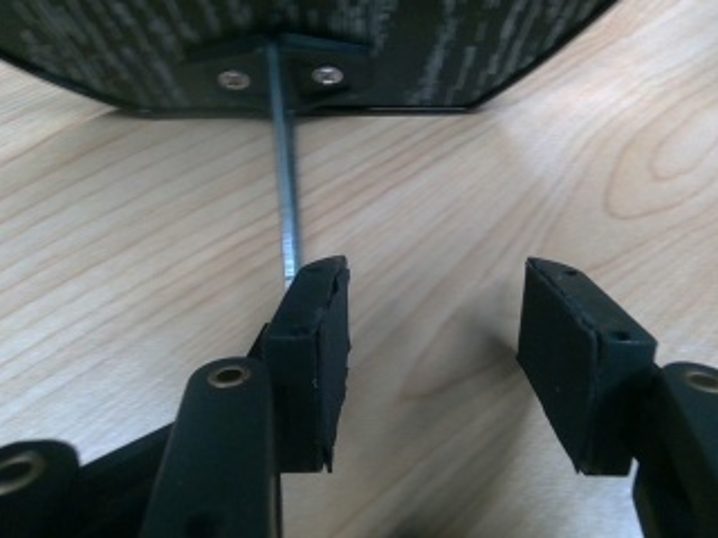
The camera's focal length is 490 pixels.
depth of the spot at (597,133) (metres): 0.14
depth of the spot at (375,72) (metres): 0.13
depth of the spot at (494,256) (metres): 0.12
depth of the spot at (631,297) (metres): 0.11
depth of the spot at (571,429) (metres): 0.07
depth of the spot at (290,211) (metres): 0.13
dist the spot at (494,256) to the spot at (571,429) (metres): 0.05
